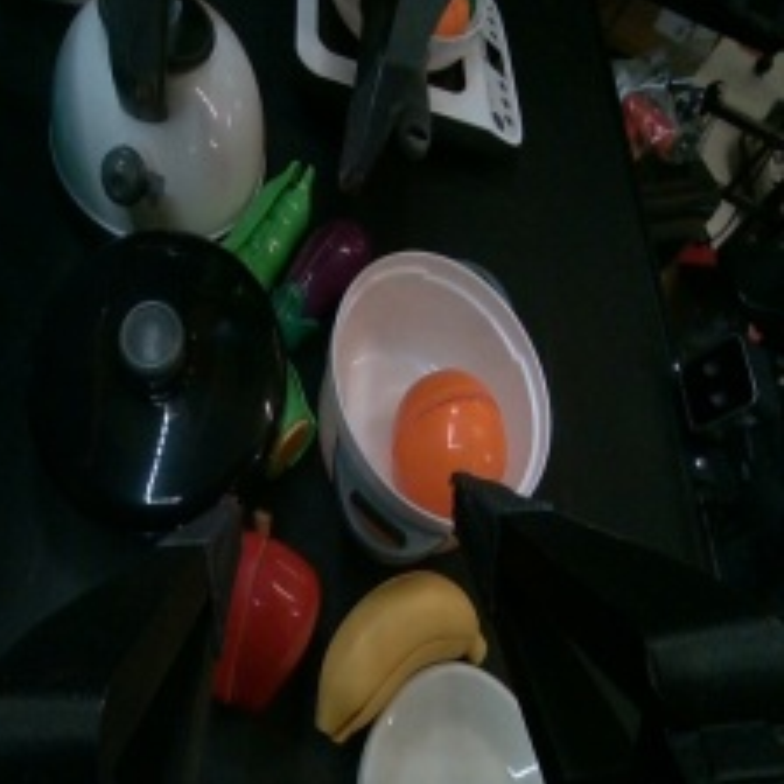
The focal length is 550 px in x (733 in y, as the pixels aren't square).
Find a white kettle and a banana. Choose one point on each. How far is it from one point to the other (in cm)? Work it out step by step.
White kettle: pixel (201, 159), depth ~ 27.6 cm
Banana: pixel (411, 621), depth ~ 23.8 cm
Difference in the image plane ~ 19.3 cm
Depth difference = 27.6 - 23.8 = 3.8 cm
Distance = sqrt(difference in the image plane**2 + depth difference**2) = sqrt(19.3**2 + 3.8**2) = 19.7 cm
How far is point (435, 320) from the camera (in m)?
0.294
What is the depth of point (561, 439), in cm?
33.6
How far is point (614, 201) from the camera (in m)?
0.426
